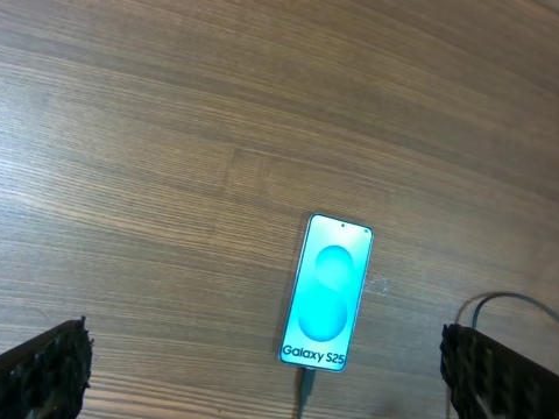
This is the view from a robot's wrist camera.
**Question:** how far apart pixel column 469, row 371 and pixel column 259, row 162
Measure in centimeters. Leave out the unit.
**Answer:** 30.0

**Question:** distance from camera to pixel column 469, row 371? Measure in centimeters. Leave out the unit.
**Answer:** 8.7

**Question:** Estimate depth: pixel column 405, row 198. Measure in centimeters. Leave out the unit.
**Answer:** 41.1

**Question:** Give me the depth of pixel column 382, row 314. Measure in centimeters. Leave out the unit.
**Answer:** 39.6

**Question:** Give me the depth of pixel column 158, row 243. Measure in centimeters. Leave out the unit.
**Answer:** 33.8

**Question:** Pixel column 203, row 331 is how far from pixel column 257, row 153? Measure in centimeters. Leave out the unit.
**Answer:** 17.5

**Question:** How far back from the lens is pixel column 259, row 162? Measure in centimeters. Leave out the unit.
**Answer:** 36.8

